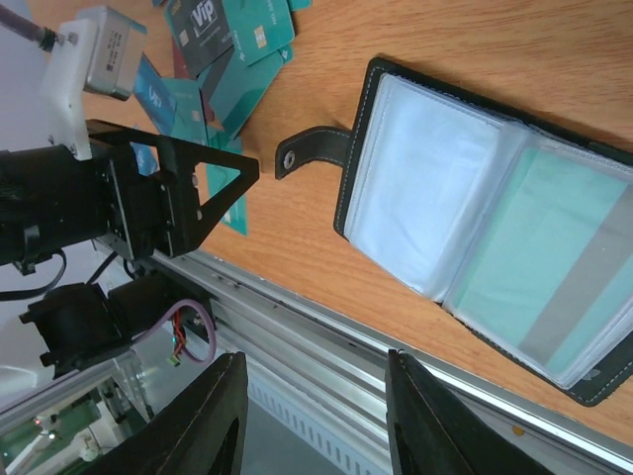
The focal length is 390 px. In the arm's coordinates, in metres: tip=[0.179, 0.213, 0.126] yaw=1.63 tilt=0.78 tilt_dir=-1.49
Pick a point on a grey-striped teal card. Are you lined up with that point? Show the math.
Grey-striped teal card: at (554, 268)
Going straight down, the gripper lands at: (497, 233)
Error right in the picture ≈ 0.024 m
Error up in the picture ≈ -0.007 m
Picture right, in the arm's axes = (cos(yaw), sin(yaw)) = (cos(1.63), sin(1.63)) = (-0.059, 0.998)
Picture up, in the arm's axes = (-sin(yaw), cos(yaw)) = (-0.998, -0.059)
Move = error right × picture right + error up × picture up = 0.024 × (-0.059, 0.998) + (-0.007) × (-0.998, -0.059) = (0.006, 0.024) m
Target = tip + move = (0.179, 0.213) + (0.006, 0.024) = (0.185, 0.237) m
Distance to move = √(0.006² + 0.024²) = 0.025 m
Lined up (within 0.02 m)? 0.025 ≥ 0.02, so no
